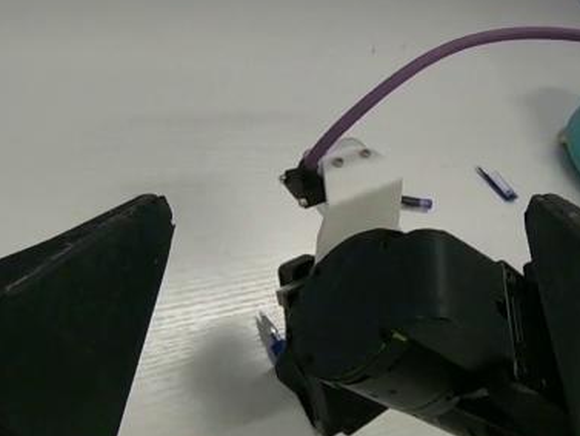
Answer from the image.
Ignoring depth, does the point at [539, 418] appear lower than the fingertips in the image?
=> Yes
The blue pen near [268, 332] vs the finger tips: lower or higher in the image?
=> Lower
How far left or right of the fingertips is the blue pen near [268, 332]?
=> Left 6.6 cm
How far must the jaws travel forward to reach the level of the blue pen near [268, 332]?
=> ~8.0 cm
